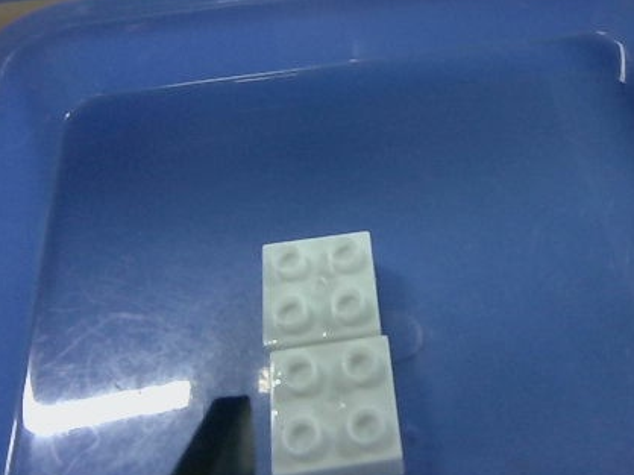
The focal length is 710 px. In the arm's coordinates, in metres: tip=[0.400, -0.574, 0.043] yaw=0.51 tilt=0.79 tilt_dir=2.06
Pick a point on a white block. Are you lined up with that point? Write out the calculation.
White block: pixel (335, 436)
Spot straight below the gripper: (454, 463)
Gap right in the picture ≈ -0.031 m
Gap up in the picture ≈ 0.002 m
Picture right, in the arm's axes = (cos(yaw), sin(yaw)) = (cos(0.51), sin(0.51)) = (0.873, 0.488)
Picture up, in the arm's axes = (-sin(yaw), cos(yaw)) = (-0.488, 0.873)
Move = gap right · picture right + gap up · picture up = -0.031 · (0.873, 0.488) + 0.002 · (-0.488, 0.873) = (-0.028, -0.013) m
Goal = tip + move = (0.400, -0.574) + (-0.028, -0.013) = (0.372, -0.587) m
Distance to move = √((-0.028)² + (-0.013)²) = 0.031 m
Lined up (within 0.02 m)? 0.031 ≥ 0.02, so no
